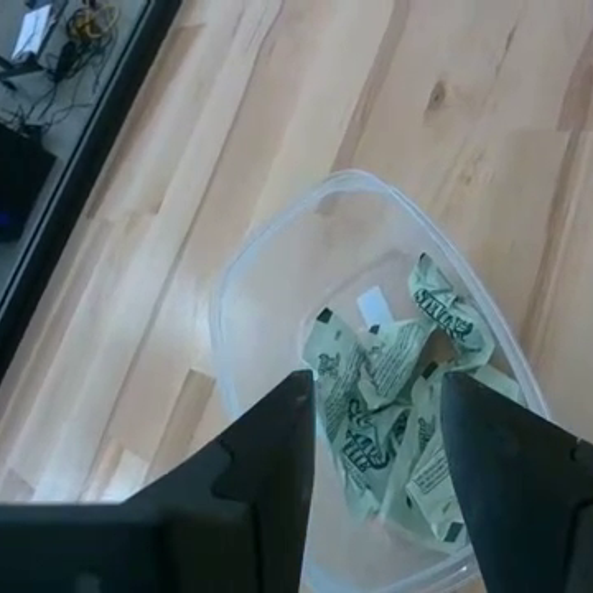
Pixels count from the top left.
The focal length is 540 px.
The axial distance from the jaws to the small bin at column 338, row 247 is 15.2 cm.
